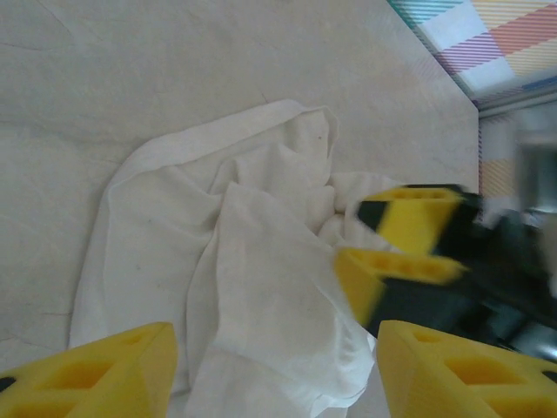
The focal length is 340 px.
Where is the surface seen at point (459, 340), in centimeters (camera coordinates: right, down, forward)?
(4.2, 2.9, 7.6)

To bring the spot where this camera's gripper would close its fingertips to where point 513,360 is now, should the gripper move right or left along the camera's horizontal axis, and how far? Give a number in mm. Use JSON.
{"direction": "right", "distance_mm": 47}

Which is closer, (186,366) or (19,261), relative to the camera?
(19,261)

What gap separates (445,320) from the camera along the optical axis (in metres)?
0.153

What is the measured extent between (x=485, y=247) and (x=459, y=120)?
562 millimetres

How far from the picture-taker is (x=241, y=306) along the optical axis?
0.240m

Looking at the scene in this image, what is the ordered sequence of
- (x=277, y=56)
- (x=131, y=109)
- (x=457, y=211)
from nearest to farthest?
(x=457, y=211), (x=131, y=109), (x=277, y=56)

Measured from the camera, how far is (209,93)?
0.278 m

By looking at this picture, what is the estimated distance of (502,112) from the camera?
75.6 centimetres

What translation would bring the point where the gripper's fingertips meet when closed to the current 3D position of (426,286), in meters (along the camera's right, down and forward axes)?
(0.068, -0.001, 0.060)

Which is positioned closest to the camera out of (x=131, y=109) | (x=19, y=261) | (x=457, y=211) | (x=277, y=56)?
(x=19, y=261)

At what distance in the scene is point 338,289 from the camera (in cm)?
23.4

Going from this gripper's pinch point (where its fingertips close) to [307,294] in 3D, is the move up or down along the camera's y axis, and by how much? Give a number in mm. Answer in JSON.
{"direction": "down", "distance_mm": 25}

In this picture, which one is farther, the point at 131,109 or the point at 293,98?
the point at 293,98

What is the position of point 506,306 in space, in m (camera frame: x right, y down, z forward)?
(0.099, 0.041, 0.143)

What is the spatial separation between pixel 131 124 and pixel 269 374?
0.195 m

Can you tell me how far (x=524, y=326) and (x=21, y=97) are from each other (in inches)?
10.97

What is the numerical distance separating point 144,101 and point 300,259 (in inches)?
6.26

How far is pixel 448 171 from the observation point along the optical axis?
60.7 cm

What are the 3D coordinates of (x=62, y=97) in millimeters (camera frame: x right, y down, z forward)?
(-129, -69, 206)

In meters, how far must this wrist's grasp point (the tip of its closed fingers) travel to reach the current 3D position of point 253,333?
0.149

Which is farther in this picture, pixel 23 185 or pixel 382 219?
pixel 382 219

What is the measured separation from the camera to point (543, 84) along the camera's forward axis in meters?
0.693

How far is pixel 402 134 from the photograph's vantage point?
0.498m

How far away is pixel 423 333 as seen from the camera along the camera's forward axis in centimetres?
8.1

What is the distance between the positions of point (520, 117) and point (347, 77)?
563 millimetres
